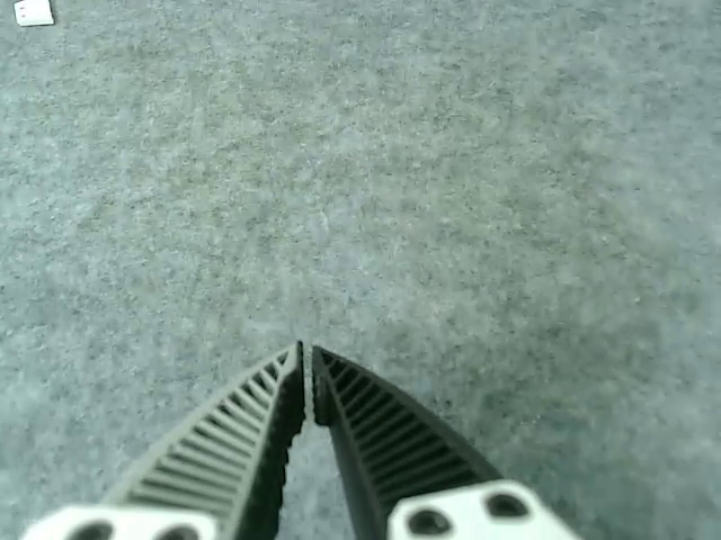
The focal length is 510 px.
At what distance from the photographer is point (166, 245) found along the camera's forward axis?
7.83 inches

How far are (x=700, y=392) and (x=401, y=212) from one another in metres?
0.120

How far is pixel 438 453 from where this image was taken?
0.294ft

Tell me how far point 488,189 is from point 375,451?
139 mm

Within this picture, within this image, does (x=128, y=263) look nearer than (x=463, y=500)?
No

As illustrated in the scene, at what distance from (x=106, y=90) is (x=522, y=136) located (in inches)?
7.15

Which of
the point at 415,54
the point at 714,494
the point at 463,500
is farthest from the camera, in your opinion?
the point at 415,54

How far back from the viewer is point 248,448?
0.090 metres

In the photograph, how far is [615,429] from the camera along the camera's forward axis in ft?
0.557

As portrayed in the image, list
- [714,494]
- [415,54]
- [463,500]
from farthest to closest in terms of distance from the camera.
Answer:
[415,54]
[714,494]
[463,500]

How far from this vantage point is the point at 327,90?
8.80 inches

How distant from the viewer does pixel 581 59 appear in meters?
0.223

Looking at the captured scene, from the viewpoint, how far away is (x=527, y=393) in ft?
0.573

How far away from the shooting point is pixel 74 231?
0.666 feet

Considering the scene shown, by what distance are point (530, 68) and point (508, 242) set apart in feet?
0.274

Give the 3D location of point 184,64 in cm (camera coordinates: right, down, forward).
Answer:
(-7.5, -9.1, 23.2)

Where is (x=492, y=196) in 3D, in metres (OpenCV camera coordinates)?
(0.056, -0.028, 0.202)

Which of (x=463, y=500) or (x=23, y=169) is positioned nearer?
(x=463, y=500)

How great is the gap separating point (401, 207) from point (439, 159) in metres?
0.027

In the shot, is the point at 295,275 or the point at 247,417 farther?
the point at 295,275

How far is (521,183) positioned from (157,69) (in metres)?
0.167

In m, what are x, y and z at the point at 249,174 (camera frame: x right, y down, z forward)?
(-0.041, -0.037, 0.209)

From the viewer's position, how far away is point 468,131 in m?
0.213
